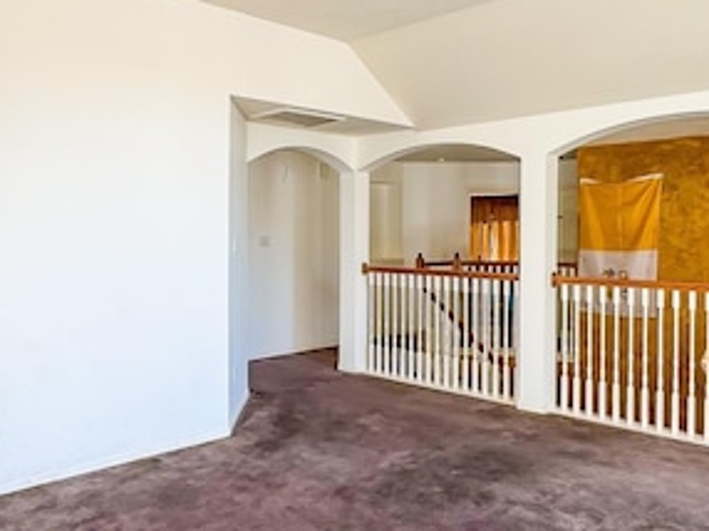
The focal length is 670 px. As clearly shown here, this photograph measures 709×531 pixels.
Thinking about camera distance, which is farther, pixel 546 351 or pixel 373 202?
pixel 373 202

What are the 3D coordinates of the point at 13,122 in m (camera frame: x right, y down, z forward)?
(-1.86, -0.77, 3.48)

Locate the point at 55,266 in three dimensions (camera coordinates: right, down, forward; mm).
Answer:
(-1725, 12, 3674)

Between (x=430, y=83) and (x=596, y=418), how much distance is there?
2948 millimetres

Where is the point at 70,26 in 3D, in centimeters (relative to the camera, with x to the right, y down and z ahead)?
(-165, -137, 374)

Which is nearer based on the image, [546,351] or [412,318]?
[546,351]

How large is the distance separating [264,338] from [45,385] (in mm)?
4231

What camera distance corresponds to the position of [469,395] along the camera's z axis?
616 cm

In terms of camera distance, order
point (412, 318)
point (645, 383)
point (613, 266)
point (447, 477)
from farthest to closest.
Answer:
point (613, 266) → point (412, 318) → point (645, 383) → point (447, 477)

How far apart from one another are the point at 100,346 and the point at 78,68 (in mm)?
1637

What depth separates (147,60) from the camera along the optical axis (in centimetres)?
412

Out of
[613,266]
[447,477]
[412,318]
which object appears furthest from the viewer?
[613,266]

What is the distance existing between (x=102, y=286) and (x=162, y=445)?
114 centimetres

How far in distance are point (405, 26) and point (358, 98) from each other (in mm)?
812

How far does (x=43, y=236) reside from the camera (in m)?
3.61

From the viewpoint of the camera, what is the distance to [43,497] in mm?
3417

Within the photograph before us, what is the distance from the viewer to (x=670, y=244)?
8.37 metres

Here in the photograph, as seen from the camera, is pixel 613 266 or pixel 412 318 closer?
pixel 412 318

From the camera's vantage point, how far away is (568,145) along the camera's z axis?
5.55 m

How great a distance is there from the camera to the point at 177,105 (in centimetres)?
430

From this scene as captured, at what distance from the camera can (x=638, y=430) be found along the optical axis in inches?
201

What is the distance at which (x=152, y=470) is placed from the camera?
3913 millimetres

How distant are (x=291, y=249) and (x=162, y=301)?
154 inches
